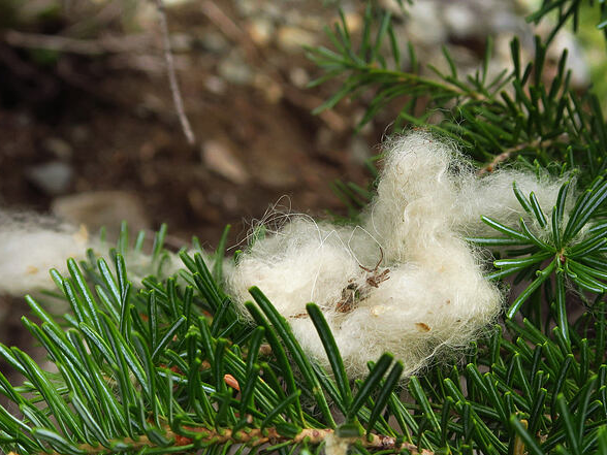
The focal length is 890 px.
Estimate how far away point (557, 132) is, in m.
0.27
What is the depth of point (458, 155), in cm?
24.0
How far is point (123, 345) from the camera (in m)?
0.19
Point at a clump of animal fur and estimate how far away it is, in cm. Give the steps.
Position in the image: (393, 258)
Endpoints: (242, 301), (557, 181)
Span in the image = √((557 - 242)² + (301 - 181)²) = 337 px
Actual span ≈ 8.6 cm
Distance from the camera = focal length · actual span / span in the image = 890 · 8.6 / 337 = 22.7 cm
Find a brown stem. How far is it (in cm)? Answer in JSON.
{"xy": [254, 440], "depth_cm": 19.3}
